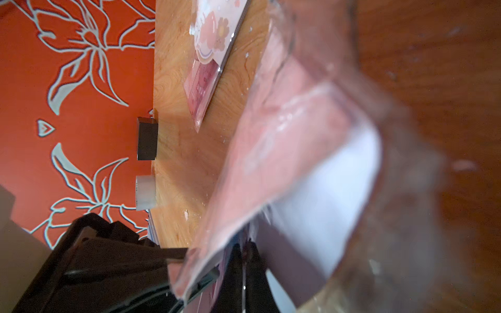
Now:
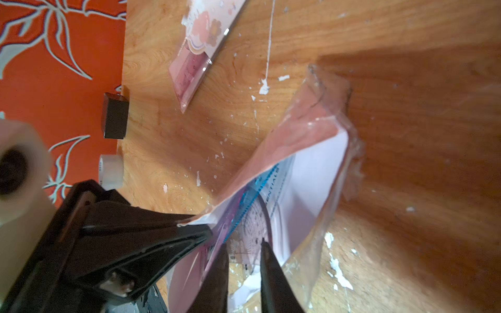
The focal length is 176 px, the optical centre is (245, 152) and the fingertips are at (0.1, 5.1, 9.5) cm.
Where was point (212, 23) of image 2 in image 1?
[218, 23]
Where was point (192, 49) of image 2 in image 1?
[201, 59]
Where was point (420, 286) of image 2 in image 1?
out of view
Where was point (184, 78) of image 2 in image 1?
[196, 94]
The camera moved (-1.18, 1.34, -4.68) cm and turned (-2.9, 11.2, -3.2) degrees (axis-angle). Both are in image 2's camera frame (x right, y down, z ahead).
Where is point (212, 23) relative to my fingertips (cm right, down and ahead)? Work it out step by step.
Same point in image 1: (218, 23)
Lens distortion: small
Corrected for the turn = (218, 23) rotated by (2.9, -11.2, 3.2) degrees = (188, 0)
Parallax in x = 188 − 212 = -24 px
Pixels from centre = 188 − 245 = -57 px
Depth = (focal length × move right − pixels from centre × move ahead) / parallax = (176 × (-1.18) − (-57) × (-4.68)) / (-24) = (-207.68 − 266.76) / (-24) = -474.44 / (-24) = 19.8 cm
Right of the camera ≈ -3.7 cm
Down from the camera ≈ -13.6 cm
Offset = (right, down, depth) − fingertips = (-3.7, -13.6, 19.8) − (0.1, 5.1, 9.5) = (-3.8, -18.7, 10.3) cm
Would closing now pinch that exact spot? no
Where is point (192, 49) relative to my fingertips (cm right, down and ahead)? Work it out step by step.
Same point in image 1: (201, 59)
Lens distortion: small
Corrected for the turn = (201, 59) rotated by (2.9, -11.2, 3.2) degrees = (166, 37)
Parallax in x = 166 − 192 = -26 px
Pixels from centre = 166 − 245 = -79 px
Depth = (focal length × move right − pixels from centre × move ahead) / parallax = (176 × (-1.18) − (-79) × (-4.68)) / (-26) = (-207.68 − 369.72) / (-26) = -577.4 / (-26) = 22.2 cm
Right of the camera ≈ -6.6 cm
Down from the camera ≈ -12.2 cm
Offset = (right, down, depth) − fingertips = (-6.6, -12.2, 22.2) − (0.1, 5.1, 9.5) = (-6.7, -17.3, 12.7) cm
Would closing now pinch that exact spot? no
